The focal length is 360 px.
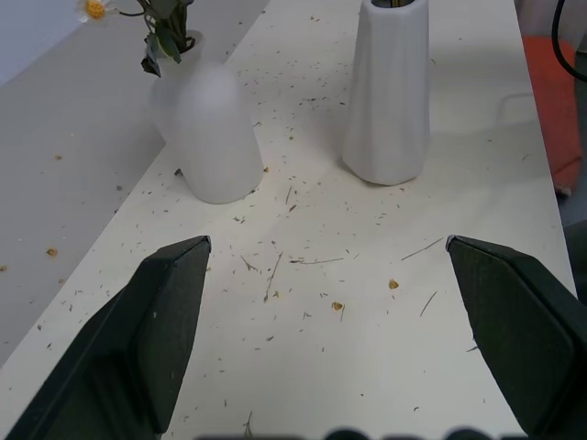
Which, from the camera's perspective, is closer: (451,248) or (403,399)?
(451,248)

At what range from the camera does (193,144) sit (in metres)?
0.277

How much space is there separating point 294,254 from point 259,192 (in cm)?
7.9

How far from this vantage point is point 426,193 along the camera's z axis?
304 millimetres

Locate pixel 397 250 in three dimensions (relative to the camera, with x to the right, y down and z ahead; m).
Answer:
(0.078, 0.021, 0.273)

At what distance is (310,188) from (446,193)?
0.116m

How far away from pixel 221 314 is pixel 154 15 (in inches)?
7.93

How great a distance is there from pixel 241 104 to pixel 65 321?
0.219m

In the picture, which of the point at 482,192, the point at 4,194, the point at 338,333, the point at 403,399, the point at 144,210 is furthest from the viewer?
the point at 4,194

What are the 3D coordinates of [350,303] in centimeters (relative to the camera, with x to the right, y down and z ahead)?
(3.9, 5.6, 25.0)

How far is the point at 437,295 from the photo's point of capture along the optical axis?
0.804ft

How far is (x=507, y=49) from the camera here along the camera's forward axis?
0.432 m

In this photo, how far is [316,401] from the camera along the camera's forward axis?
21.4cm

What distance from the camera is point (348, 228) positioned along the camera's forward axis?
29.2 centimetres

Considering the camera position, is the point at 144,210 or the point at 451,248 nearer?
the point at 451,248

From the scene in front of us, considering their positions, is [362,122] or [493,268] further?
[362,122]

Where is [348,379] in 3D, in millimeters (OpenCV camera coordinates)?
(33, 95, 219)

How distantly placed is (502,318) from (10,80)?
77.8 centimetres

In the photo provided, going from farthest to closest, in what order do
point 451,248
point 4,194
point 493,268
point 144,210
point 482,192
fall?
1. point 4,194
2. point 144,210
3. point 482,192
4. point 451,248
5. point 493,268

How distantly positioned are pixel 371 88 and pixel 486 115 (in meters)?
0.173

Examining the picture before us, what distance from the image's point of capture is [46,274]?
1.010 ft

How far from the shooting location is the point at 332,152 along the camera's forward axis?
35.5 centimetres

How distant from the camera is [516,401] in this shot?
74mm
